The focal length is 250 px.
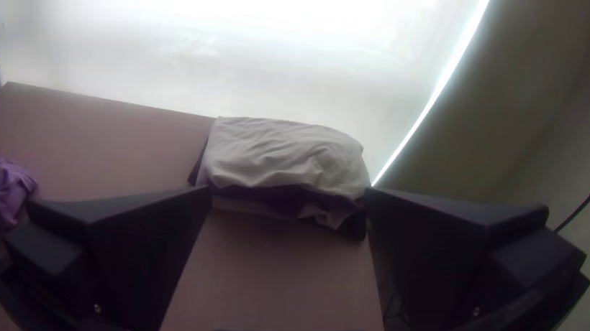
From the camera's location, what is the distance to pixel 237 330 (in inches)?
11.73

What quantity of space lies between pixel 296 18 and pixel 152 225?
1.904ft

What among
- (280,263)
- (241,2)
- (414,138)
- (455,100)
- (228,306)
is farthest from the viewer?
(414,138)

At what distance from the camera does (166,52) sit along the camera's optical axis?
0.544m

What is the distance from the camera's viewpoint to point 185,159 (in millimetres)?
466

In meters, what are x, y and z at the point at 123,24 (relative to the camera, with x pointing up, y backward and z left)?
(0.358, -0.458, 0.462)

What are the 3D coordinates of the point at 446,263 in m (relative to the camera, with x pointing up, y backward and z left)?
(-0.029, -0.055, -0.041)

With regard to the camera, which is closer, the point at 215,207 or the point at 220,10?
the point at 215,207

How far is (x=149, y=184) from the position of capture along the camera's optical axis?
40.6 centimetres

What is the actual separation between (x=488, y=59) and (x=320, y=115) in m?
0.568

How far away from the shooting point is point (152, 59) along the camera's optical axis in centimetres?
55.1

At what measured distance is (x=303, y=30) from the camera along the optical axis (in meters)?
0.535

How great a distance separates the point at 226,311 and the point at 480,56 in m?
0.875

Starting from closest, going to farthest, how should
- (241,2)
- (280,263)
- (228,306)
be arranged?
(228,306), (280,263), (241,2)

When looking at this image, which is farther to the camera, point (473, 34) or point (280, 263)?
point (473, 34)

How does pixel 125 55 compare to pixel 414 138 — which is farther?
pixel 414 138

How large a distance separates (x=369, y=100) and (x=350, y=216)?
1.348 ft

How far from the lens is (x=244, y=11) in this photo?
0.489 meters

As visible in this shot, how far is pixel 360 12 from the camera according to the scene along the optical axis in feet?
1.646

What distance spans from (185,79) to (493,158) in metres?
0.952

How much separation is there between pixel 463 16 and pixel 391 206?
2.418ft

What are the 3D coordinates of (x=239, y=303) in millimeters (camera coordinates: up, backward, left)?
(-213, -328, 80)

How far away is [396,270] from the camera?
8.2cm
